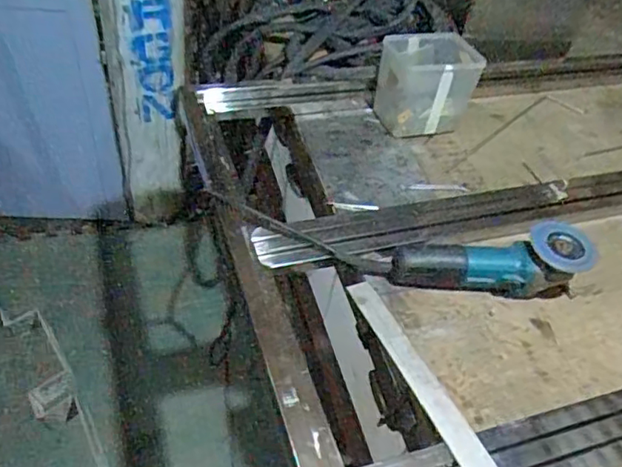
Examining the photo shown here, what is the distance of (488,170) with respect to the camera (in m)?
1.104

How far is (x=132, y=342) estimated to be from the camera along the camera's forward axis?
1.686 metres

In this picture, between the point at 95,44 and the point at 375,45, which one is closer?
the point at 375,45

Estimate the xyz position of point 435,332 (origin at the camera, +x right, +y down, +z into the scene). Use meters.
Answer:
(0.177, 0.140, 0.831)

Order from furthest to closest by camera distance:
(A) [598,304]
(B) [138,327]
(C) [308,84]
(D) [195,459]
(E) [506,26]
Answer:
(B) [138,327], (D) [195,459], (E) [506,26], (C) [308,84], (A) [598,304]

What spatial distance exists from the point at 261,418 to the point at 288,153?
2.241 feet

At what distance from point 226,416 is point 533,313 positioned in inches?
36.45

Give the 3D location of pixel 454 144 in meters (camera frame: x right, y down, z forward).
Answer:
(0.279, -0.172, 1.140)

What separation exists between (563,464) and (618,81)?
99.6 centimetres

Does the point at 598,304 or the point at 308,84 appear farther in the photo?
the point at 308,84

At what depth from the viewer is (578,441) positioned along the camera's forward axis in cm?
71.1

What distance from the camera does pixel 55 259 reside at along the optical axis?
5.961 feet

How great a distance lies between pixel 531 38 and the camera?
1.331 meters

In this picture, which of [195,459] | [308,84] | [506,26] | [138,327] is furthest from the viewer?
[138,327]

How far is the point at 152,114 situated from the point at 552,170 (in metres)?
1.061

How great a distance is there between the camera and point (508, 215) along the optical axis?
0.987 m

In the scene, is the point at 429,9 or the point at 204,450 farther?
the point at 204,450

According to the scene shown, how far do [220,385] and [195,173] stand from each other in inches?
25.12

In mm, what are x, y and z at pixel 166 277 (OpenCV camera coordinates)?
(-441, 134, 1786)

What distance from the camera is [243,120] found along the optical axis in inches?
46.06

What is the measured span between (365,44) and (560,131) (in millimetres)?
435

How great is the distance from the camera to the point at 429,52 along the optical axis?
3.504 feet

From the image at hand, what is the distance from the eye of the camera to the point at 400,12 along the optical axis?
1251 millimetres
